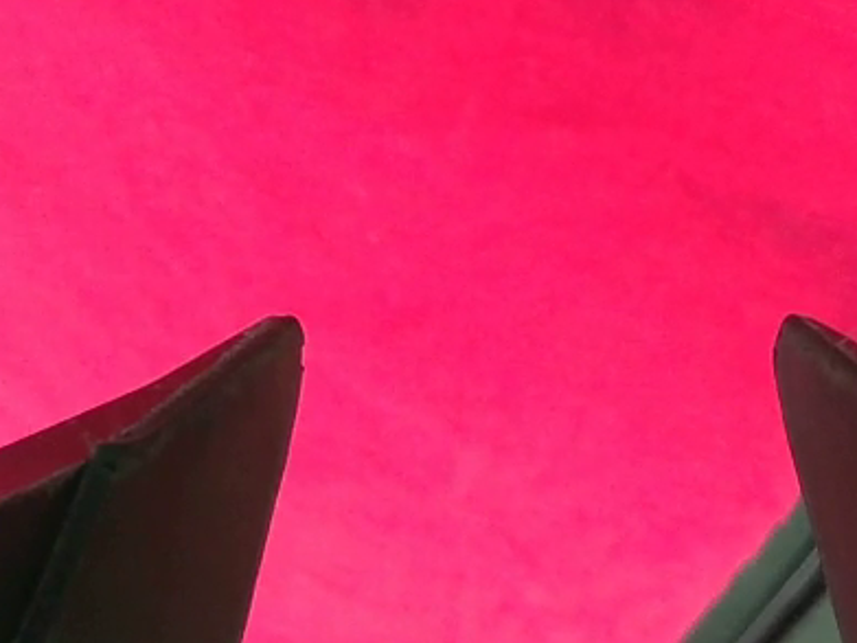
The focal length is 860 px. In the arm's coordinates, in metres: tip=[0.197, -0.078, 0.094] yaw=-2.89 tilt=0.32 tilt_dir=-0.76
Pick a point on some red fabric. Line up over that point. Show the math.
Red fabric: at (209, 53)
Spot straight below the gripper: (596, 117)
Offset right in the picture ≈ -0.101 m
Offset up in the picture ≈ 0.012 m
Picture right, in the arm's axes = (cos(yaw), sin(yaw)) = (cos(-2.89), sin(-2.89)) = (-0.969, -0.249)
Picture up, in the arm's axes = (-sin(yaw), cos(yaw)) = (0.249, -0.969)
Move = offset right × picture right + offset up × picture up = -0.101 × (-0.969, -0.249) + 0.012 × (0.249, -0.969) = (0.101, 0.014) m
Target = tip + move = (0.197, -0.078) + (0.101, 0.014) = (0.298, -0.064) m
Distance to move = √(0.101² + 0.014²) = 0.102 m
Lined up to begin with (within 0.02 m)? 0.102 ≥ 0.02, so no
